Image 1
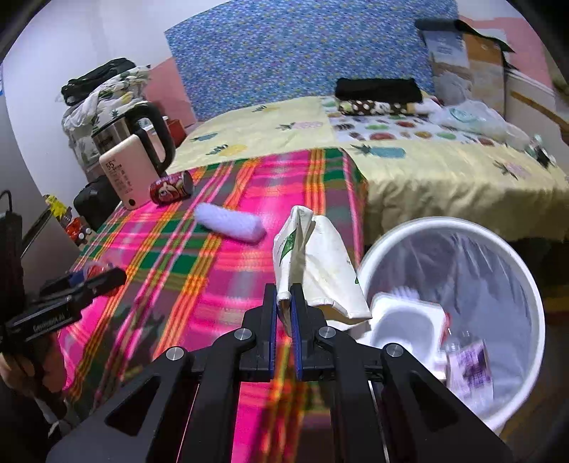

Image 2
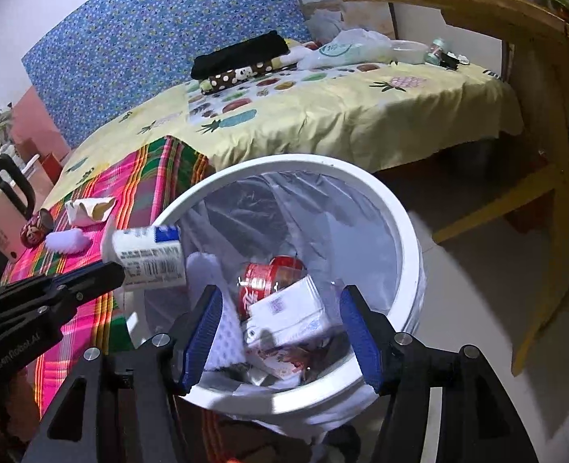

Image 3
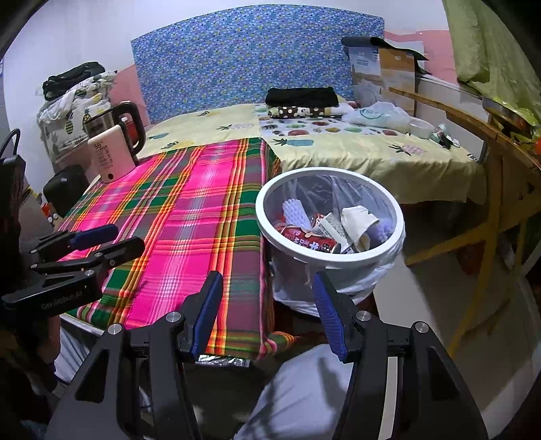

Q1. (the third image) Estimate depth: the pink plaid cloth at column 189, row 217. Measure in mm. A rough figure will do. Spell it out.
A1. Three hundred twenty-eight millimetres.

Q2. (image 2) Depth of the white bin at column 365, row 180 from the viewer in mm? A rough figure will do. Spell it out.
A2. Two hundred four millimetres.

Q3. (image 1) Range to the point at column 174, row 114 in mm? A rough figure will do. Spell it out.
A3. One thousand two hundred ninety-five millimetres.

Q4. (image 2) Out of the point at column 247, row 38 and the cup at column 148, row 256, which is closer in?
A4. The cup at column 148, row 256.

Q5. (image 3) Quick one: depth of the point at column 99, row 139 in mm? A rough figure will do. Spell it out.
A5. Four hundred fourteen millimetres.

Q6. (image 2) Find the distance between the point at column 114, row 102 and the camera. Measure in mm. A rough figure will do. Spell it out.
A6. One thousand thirty-two millimetres.

